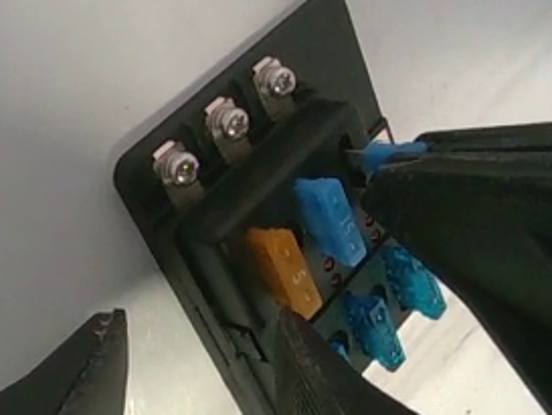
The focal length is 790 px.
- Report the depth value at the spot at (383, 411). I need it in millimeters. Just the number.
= 96
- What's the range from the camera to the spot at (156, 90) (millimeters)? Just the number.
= 153
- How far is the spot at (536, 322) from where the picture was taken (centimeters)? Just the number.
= 14.6
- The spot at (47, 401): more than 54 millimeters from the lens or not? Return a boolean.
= true
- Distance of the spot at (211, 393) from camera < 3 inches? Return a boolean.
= false
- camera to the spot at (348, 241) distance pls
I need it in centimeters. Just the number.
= 15.7
